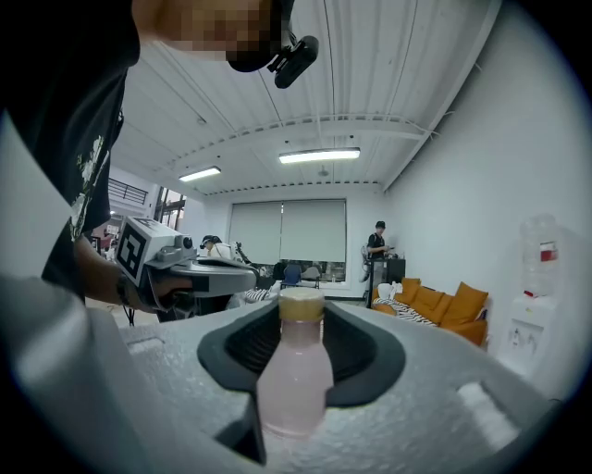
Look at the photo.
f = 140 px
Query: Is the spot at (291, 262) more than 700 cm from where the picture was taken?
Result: no
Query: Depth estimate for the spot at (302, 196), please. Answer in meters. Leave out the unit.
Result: 3.895
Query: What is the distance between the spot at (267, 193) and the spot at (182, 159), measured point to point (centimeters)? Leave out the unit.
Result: 243.2
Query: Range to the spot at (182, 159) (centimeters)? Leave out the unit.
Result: 235.3
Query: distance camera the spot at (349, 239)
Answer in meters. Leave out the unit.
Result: 3.557
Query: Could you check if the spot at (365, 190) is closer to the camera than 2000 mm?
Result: no
